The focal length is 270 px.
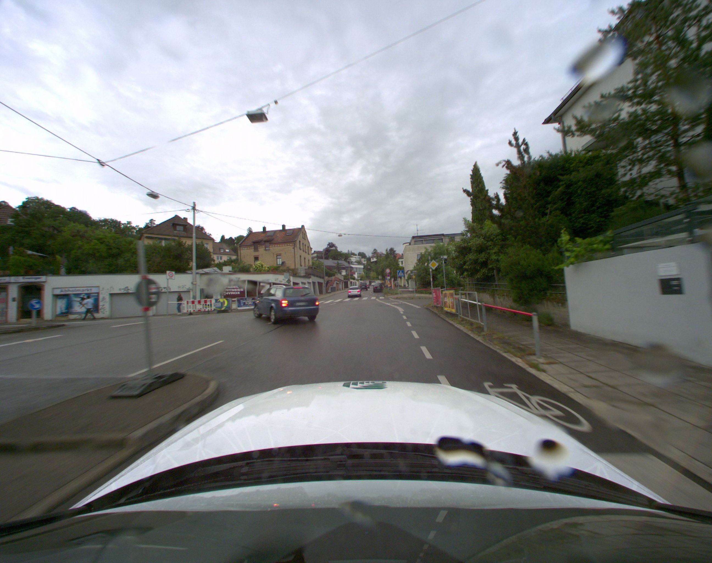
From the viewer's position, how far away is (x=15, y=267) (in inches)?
784

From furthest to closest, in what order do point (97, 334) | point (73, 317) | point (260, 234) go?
point (260, 234), point (73, 317), point (97, 334)

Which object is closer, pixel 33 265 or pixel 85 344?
pixel 85 344

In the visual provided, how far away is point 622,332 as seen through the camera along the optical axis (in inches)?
212

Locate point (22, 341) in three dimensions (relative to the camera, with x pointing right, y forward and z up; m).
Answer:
(-10.44, 8.20, -1.88)

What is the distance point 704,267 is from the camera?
3.98 metres

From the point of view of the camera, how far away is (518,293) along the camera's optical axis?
859cm

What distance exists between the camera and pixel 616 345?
5.25 metres

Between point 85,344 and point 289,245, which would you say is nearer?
point 85,344

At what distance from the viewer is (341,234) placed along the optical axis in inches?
1109

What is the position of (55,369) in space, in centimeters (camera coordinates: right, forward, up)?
(-584, 510, -169)

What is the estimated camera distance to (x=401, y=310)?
1439 cm

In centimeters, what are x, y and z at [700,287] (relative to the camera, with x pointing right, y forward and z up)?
(512, 402, -12)

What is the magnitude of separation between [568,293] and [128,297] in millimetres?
29072

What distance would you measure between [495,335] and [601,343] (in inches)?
78.3

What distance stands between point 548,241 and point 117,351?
1239 centimetres

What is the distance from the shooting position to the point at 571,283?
6786mm

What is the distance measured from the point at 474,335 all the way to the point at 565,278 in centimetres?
275

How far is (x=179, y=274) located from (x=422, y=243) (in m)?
37.1

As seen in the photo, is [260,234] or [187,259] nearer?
[187,259]

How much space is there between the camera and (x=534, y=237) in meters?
8.89

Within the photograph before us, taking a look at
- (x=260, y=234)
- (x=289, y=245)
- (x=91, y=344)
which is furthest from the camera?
(x=260, y=234)

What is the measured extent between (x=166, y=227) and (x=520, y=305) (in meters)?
47.4
